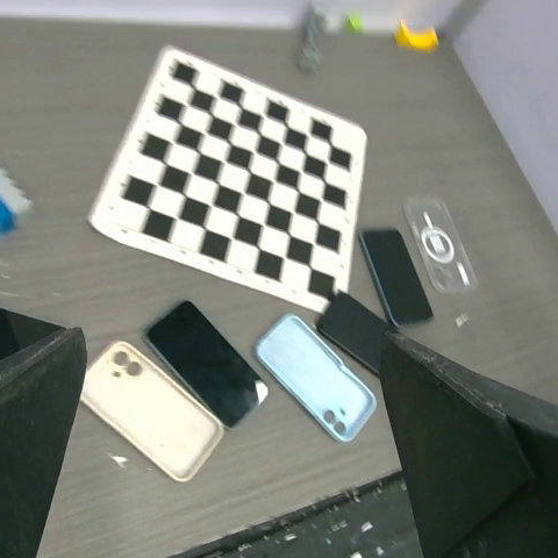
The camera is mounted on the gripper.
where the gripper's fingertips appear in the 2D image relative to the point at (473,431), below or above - Above.
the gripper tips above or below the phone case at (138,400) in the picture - Above.
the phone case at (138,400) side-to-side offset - Left 10.2 cm.
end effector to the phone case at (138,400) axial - 16.1 cm.
